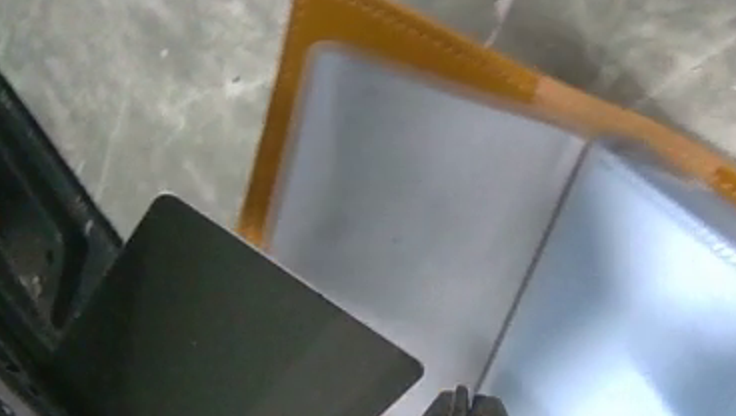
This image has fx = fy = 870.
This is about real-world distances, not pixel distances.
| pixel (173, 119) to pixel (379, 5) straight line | 6 inches |
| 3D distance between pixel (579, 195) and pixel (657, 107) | 1 inch |
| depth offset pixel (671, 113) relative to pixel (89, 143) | -8 inches |
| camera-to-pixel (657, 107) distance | 7 inches |
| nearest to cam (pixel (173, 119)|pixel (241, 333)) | pixel (241, 333) |
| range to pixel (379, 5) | 8 inches |
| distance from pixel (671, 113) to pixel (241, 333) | 4 inches |
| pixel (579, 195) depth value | 7 inches |
